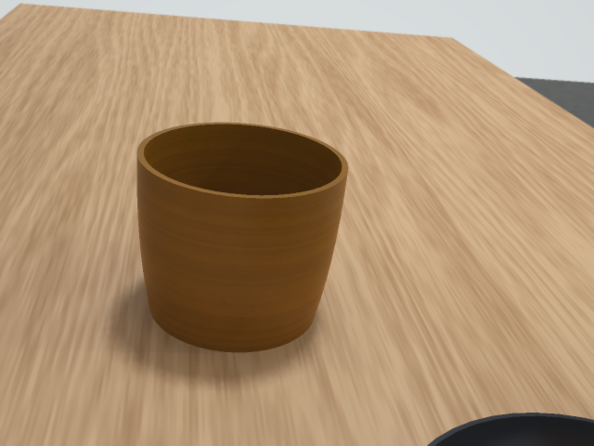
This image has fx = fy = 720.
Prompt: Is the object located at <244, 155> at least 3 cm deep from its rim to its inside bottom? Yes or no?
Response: yes

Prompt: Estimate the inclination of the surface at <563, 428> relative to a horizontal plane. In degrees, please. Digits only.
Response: 75

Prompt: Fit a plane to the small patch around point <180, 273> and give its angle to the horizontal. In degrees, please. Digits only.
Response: 86

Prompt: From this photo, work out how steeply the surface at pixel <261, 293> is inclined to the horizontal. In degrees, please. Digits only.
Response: 85

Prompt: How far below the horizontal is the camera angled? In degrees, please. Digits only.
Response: 25

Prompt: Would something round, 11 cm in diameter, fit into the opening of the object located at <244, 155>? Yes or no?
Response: no

